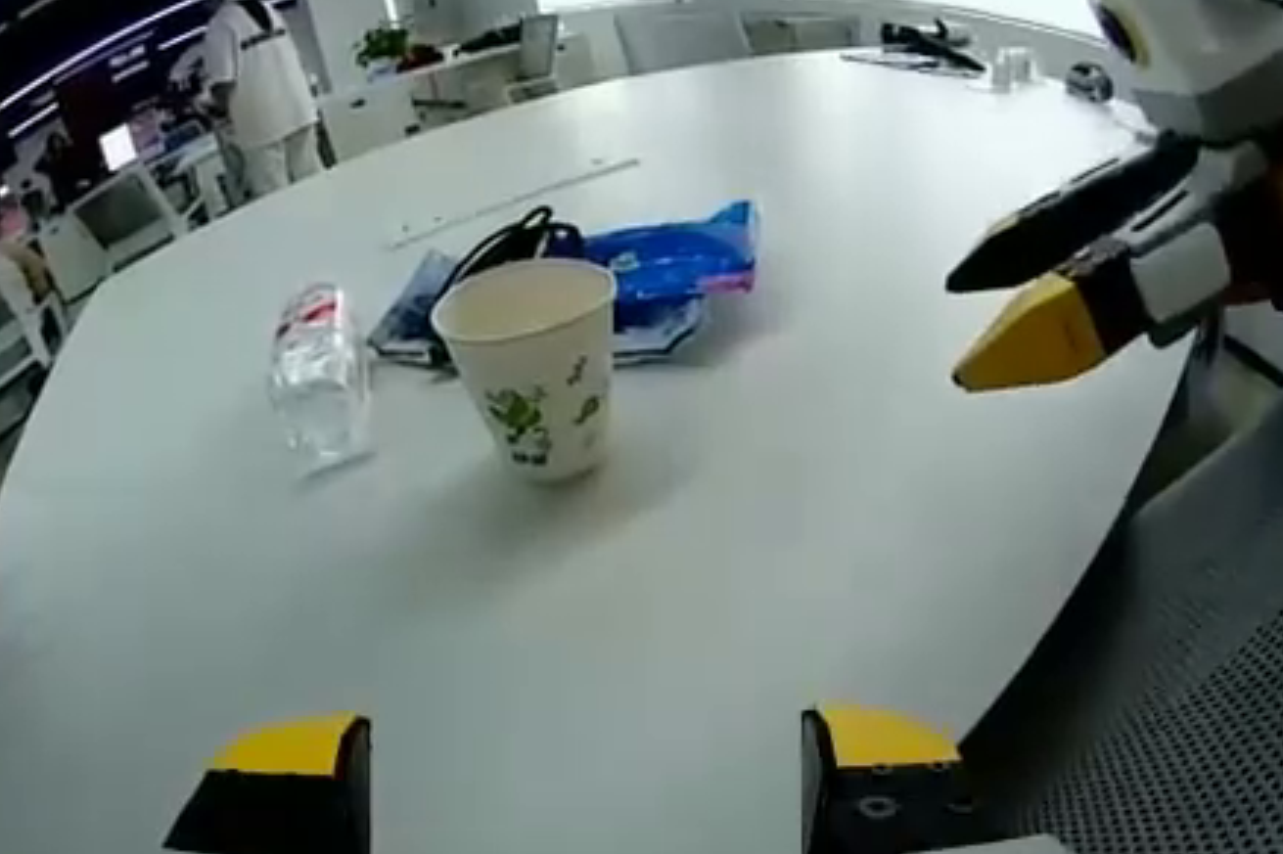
Determine the physical width of the white paper cup near column 518, row 341. Tell me briefly.
=> About 0.060 m.
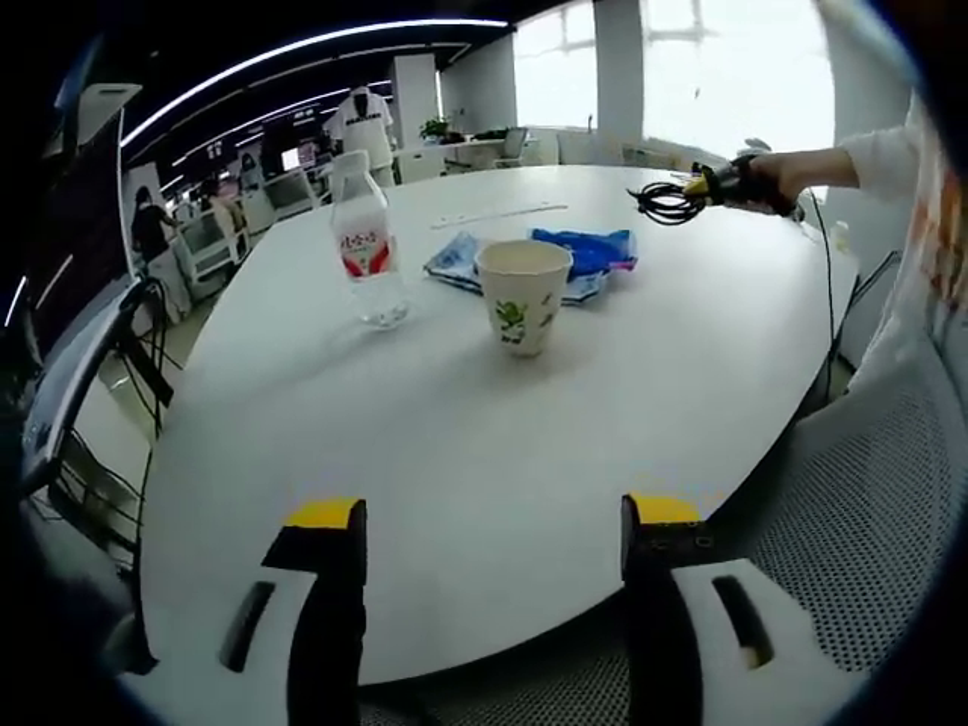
Determine the physical width of the paper cup. Tell me briefly.
=> About 0.062 m.
